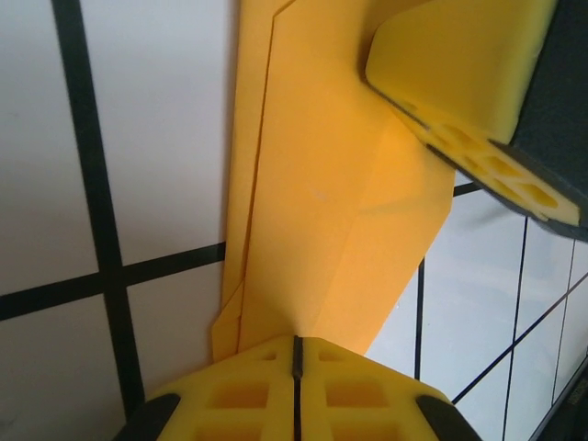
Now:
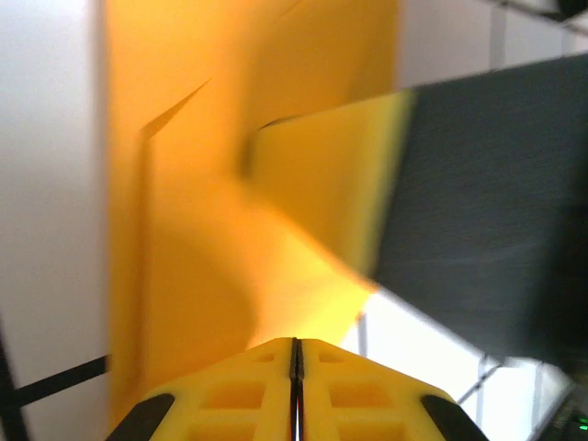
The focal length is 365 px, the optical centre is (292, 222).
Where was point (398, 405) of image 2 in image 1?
on the gripper
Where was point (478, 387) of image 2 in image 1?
[511, 349]
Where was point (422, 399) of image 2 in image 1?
on the gripper
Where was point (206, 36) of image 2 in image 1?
out of view
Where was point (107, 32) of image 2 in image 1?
out of view
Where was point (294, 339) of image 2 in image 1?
on the gripper
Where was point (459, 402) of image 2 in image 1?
[495, 363]
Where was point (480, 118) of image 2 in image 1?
out of view
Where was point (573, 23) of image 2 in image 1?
out of view
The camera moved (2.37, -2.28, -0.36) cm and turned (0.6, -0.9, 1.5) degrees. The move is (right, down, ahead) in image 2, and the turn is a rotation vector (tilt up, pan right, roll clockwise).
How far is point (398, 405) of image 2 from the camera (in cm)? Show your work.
In image 1: it moves with the camera, so can't triangulate
Estimated depth: about 6.1 cm
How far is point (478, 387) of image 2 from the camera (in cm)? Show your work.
In image 1: (511, 349)
Lens distortion: small
Without the rotation = (511, 349) rotated by (-0.6, 0.9, -1.5) degrees = (523, 349)
Parallax in x = 523 - 478 = 45 px
Pixels from centre = 523 - 292 = 231 px
Depth = (focal length * move right - pixels from centre * move ahead) / parallax = (365 * 2.37 - 231 * (-0.36)) / 45 = (865.05 - (-83.16)) / 45 = 948.21 / 45 = 21.1 cm
